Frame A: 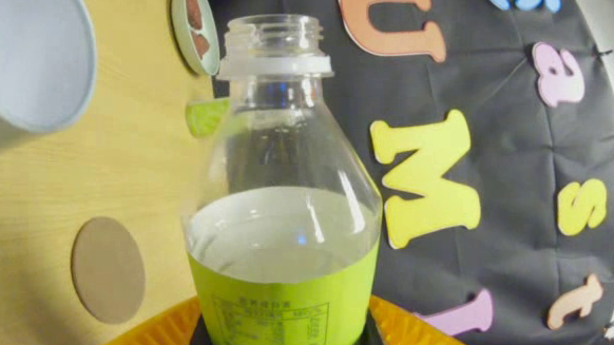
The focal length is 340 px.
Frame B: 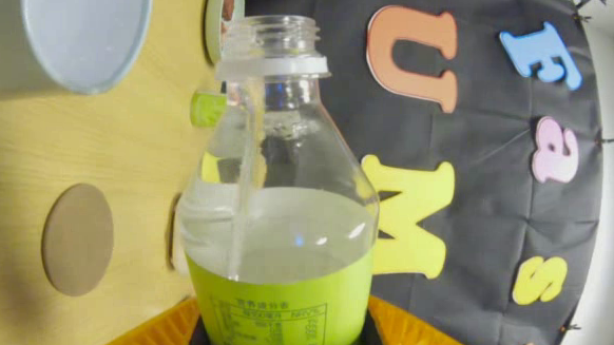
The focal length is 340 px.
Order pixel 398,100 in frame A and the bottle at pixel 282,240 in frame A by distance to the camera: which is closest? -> The bottle at pixel 282,240 in frame A is the nearer one.
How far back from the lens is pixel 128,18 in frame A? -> Roughly 15.7 inches from the viewpoint.
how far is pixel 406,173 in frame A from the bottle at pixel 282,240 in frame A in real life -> I get 29.6 inches.
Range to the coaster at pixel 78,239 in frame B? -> I'd say 10.3 inches.
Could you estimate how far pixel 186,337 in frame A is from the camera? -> Estimated at 4.0 inches.
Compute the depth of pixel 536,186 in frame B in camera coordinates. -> I'd say 34.7 inches.
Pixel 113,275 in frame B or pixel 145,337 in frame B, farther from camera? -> The more distant is pixel 113,275 in frame B.
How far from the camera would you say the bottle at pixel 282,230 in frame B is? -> It's roughly 3.4 inches from the lens.
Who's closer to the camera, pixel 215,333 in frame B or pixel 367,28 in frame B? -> The nearer one is pixel 215,333 in frame B.
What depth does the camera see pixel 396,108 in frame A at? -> I'd say 31.0 inches.
